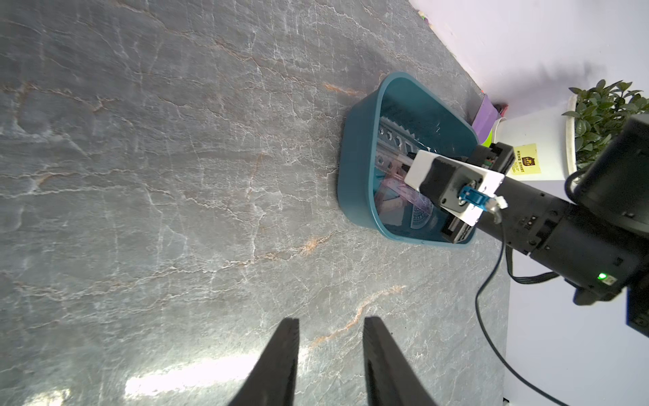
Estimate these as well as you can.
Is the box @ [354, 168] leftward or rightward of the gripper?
Right!

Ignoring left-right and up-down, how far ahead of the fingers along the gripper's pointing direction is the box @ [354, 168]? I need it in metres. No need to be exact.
0.16 m from the fingertips.

